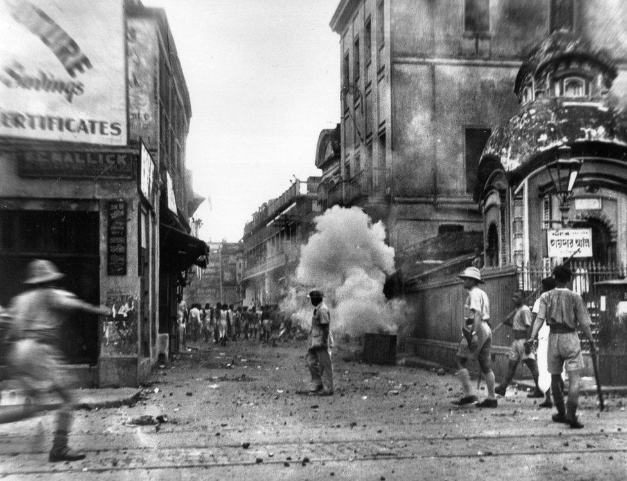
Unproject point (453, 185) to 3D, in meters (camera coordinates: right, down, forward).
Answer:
(5.17, -2.03, 28.12)

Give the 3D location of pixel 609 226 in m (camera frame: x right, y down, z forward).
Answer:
(7.35, -0.36, 18.91)

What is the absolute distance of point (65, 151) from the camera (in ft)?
38.4

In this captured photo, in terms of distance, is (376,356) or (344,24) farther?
(344,24)

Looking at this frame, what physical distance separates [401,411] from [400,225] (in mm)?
18940

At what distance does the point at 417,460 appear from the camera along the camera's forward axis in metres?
6.32

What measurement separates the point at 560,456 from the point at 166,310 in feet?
49.0

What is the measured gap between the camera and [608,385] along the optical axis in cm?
1229

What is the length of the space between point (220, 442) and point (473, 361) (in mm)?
9689

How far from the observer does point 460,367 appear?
10.2 meters

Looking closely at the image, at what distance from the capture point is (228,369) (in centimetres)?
1697

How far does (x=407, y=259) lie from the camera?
26.3m

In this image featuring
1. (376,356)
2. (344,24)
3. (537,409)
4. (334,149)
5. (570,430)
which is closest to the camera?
(570,430)

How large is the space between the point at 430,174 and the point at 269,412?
1956 cm

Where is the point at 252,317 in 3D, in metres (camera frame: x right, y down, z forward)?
(-2.73, 3.42, 33.91)

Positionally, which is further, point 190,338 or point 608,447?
point 190,338

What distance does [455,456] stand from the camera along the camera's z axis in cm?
648

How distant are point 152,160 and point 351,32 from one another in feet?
66.9

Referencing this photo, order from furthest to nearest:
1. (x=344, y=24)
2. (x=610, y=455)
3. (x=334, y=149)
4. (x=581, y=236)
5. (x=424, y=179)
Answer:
(x=334, y=149) → (x=344, y=24) → (x=424, y=179) → (x=581, y=236) → (x=610, y=455)

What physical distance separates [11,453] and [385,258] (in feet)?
68.3

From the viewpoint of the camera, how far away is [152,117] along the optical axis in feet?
50.0

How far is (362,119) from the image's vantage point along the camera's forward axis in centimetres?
3231
